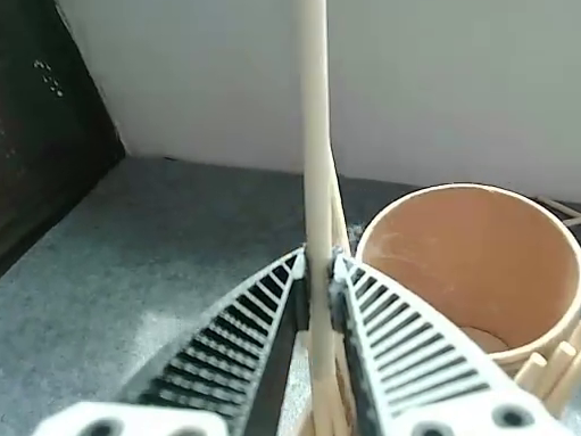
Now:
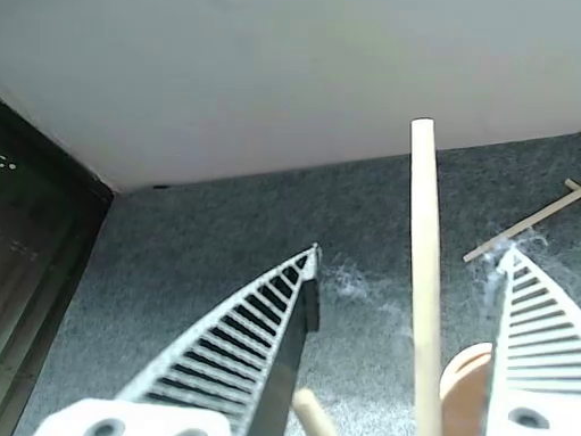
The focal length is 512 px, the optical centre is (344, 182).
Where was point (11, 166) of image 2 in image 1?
[59, 93]
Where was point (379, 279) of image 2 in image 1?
hidden
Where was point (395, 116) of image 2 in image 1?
[390, 142]
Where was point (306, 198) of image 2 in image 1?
[295, 194]
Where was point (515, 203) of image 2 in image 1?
hidden
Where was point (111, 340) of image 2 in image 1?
[84, 261]
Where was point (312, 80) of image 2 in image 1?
[334, 90]
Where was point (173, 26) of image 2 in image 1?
[243, 13]
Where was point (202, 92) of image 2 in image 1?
[243, 77]
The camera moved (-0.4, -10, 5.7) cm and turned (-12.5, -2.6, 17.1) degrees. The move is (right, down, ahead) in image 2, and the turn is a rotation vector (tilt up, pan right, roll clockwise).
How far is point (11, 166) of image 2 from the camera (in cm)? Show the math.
Same point in image 1: (59, 93)
Lens distortion: small
Without the rotation = (59, 93) rotated by (12.5, 2.6, -17.1) degrees = (46, 66)
Disparity in y = 66 - 166 = -100 px
Pixels from centre = 66 - 182 = -116 px
Depth = (focal length * move down - pixels from centre * move ahead) / disparity = (512 * (-10) - (-116) * 5.7) / (-100) = (-5120 - (-661.2)) / (-100) = -4458.8 / (-100) = 44.6 cm
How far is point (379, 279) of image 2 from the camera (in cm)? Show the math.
Same point in image 1: hidden, so can't triangulate
Depth by eye ~ 37.2 cm
